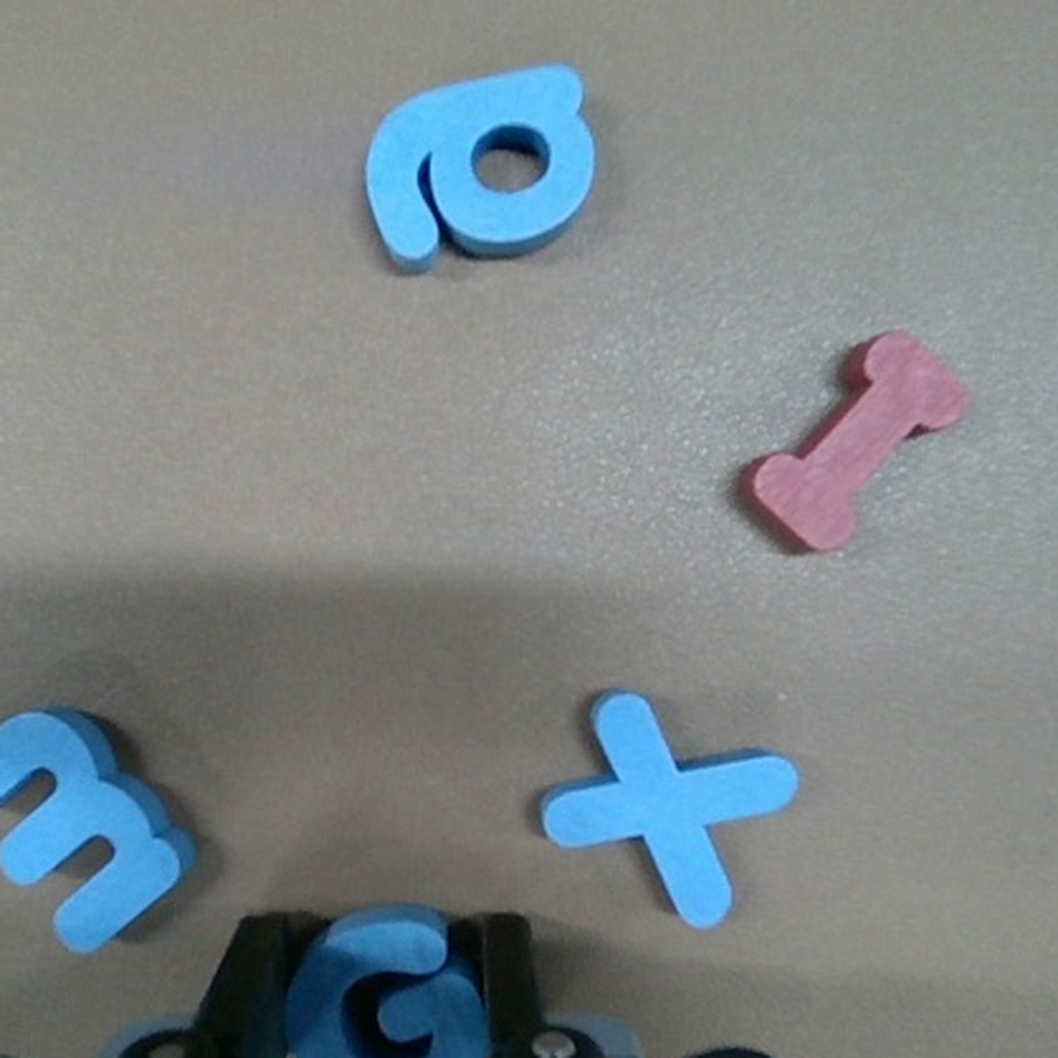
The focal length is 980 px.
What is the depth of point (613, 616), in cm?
14.9
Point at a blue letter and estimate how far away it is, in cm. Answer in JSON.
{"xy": [383, 1013], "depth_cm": 14.8}
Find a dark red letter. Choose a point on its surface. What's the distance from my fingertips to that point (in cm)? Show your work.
Where the fingertips would meet: pixel (384, 968), depth ≈ 16.4 cm
Dark red letter: pixel (859, 444), depth ≈ 13.7 cm
Forward = object depth - fingertip depth = 13.7 - 16.4 = -2.7 cm
Right of the fingertips ≈ 6.9 cm
Down from the fingertips ≈ -8.3 cm
Distance = √(forward² + right² + down²) = √((-2.7)² + 6.9² + (-8.3)²) = 11.1 cm
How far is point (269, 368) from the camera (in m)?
0.15
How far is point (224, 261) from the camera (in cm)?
14.9
